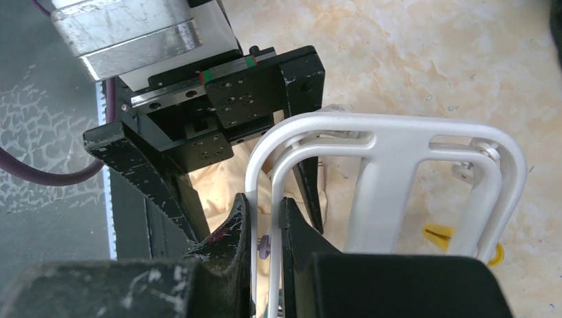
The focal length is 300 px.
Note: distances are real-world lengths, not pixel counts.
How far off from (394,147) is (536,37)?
0.921 feet

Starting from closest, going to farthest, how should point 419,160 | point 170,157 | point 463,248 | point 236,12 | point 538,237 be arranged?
point 419,160, point 463,248, point 170,157, point 538,237, point 236,12

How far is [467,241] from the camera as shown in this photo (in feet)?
0.546

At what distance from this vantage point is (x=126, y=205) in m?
0.393

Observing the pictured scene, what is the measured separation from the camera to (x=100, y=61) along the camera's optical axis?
9.8cm

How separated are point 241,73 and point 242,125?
7.0 cm

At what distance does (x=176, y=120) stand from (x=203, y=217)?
7.4 cm

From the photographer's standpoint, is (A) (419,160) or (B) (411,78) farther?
(B) (411,78)

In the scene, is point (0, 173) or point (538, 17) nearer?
point (538, 17)

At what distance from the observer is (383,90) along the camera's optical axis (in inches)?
12.94

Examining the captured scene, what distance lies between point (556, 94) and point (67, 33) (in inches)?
15.11

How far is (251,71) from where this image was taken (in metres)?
0.148

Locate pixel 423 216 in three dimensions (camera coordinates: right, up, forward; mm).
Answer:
(145, -59, 302)

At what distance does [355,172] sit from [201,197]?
0.573 ft

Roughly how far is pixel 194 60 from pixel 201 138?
0.192 ft

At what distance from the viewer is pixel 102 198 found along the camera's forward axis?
40.5cm

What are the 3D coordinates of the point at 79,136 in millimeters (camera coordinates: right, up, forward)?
(-295, 33, 431)

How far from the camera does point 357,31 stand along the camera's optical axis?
13.61 inches

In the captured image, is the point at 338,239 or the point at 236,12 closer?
the point at 338,239

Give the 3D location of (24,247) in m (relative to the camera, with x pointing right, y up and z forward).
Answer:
(-0.377, -0.130, 0.430)

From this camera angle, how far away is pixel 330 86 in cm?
34.6

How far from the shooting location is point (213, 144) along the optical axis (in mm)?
203

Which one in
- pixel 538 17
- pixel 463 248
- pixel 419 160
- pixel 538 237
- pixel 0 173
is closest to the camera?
pixel 419 160
